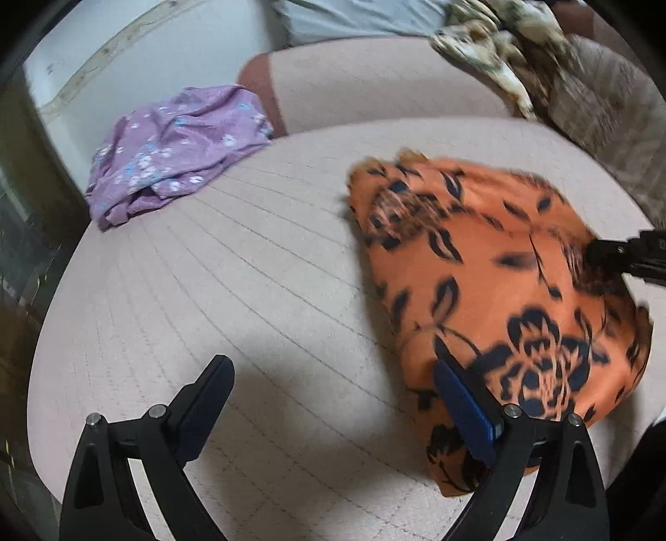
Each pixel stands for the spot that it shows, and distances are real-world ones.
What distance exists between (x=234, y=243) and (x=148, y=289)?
0.12 meters

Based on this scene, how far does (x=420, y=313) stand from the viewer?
0.422 ft

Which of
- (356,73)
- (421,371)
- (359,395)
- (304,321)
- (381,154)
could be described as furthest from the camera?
(356,73)

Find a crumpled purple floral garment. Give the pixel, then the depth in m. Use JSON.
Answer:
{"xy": [175, 150], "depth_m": 0.353}

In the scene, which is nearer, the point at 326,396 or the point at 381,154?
the point at 326,396

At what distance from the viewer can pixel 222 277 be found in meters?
0.24

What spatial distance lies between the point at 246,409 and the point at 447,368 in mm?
132

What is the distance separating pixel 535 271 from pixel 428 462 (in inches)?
5.16

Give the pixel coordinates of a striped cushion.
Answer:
(604,108)

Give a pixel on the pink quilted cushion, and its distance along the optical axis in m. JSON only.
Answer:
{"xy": [250, 271], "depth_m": 0.236}

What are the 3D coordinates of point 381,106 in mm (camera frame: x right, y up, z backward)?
(109, 404, -464)

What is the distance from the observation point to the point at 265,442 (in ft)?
0.46

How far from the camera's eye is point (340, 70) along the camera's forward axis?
41.3 centimetres

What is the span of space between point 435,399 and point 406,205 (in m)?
0.14

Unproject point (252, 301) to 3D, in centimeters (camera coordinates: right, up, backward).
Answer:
(-6.9, -1.2, -21.4)

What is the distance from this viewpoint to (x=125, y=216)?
36.7 centimetres

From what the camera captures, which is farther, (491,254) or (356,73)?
(356,73)

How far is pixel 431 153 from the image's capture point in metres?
0.34

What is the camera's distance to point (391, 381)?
155 mm

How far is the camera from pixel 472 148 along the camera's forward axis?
0.34 m
